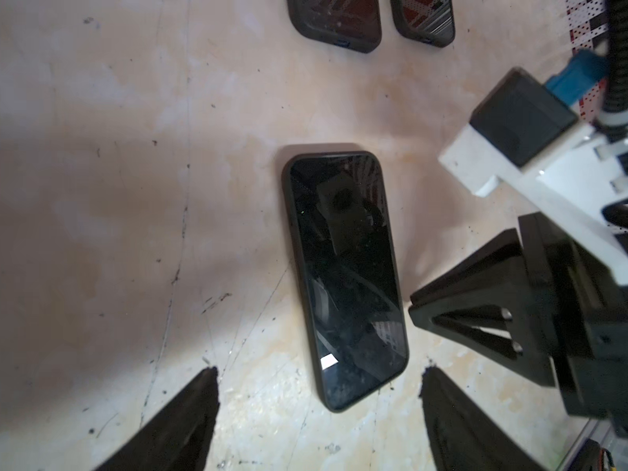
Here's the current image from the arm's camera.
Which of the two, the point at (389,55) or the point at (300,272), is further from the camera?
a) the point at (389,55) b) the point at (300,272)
a
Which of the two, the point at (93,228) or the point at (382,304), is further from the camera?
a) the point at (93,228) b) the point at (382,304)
b
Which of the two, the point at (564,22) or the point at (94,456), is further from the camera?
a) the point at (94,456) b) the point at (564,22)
b
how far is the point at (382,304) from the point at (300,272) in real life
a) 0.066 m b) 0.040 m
a
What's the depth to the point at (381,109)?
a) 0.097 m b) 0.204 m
b
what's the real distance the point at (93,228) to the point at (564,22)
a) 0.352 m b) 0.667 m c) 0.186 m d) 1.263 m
b
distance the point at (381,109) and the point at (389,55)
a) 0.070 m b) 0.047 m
b
